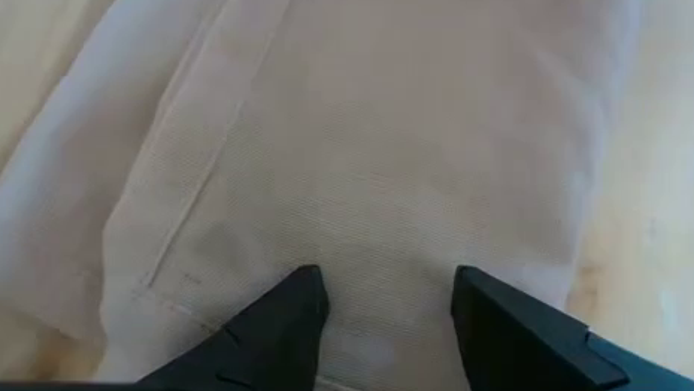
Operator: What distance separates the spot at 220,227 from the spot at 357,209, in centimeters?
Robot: 3.0
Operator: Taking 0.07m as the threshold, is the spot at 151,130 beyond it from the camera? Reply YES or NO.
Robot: YES
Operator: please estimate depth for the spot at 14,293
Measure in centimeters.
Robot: 9.2
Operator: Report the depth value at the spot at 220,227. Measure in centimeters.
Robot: 10.3
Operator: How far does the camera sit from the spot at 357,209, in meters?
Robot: 0.109
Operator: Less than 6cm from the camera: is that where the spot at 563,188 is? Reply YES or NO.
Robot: NO
